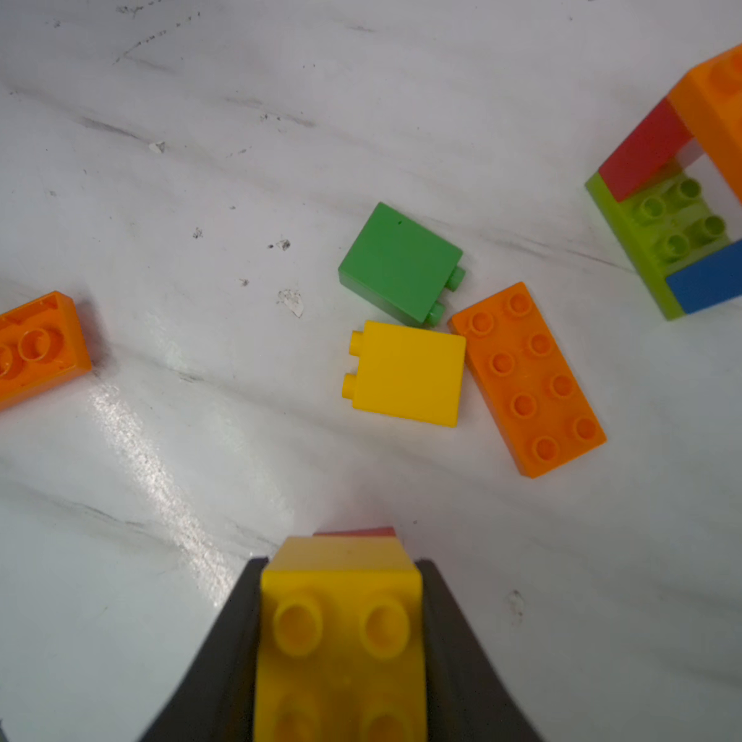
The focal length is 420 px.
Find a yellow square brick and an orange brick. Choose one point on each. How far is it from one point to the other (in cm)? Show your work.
Yellow square brick: pixel (338, 678), depth ≈ 7.4 cm
Orange brick: pixel (545, 418), depth ≈ 15.2 cm
Offset across the image ≈ 8.2 cm
Depth offset = 15.2 − 7.4 = 7.8 cm
Total distance = √(offset across the image² + depth offset²) = √(8.2² + 7.8²) = 11.3 cm
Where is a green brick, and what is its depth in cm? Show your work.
Location: (400, 266)
Edge pixels: (355, 240), (441, 291)
Size in the image = √((441 − 355)² + (291 − 240)²) = 100 px
Real size ≈ 3.8 cm
Depth = focal length × real size / size in the image = 420 × 3.8 / 100 = 16.0 cm
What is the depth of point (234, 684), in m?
0.07
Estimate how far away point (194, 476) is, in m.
0.16
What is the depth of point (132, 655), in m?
0.15
